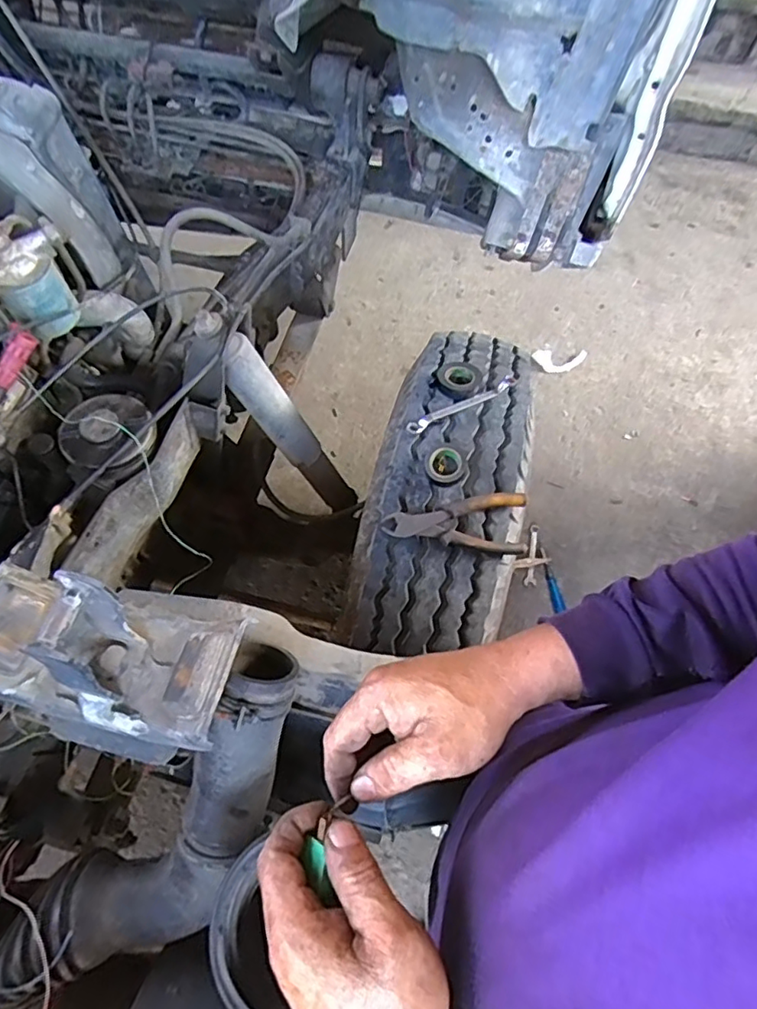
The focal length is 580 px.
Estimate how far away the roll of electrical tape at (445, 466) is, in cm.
70.1
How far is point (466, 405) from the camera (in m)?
0.73
